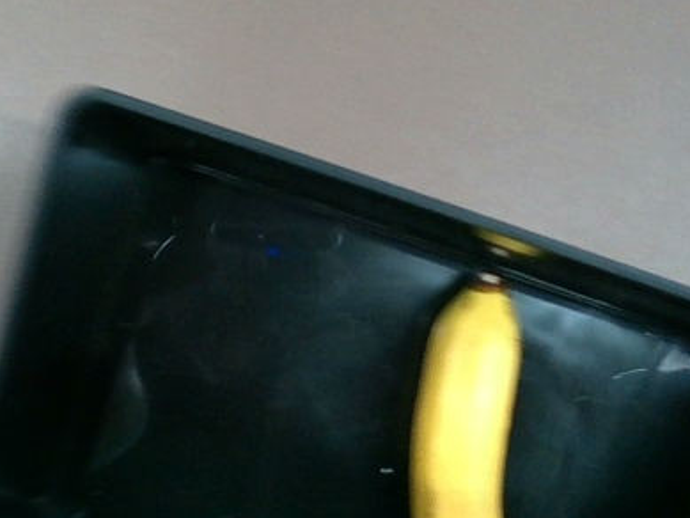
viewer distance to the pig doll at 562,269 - not visible
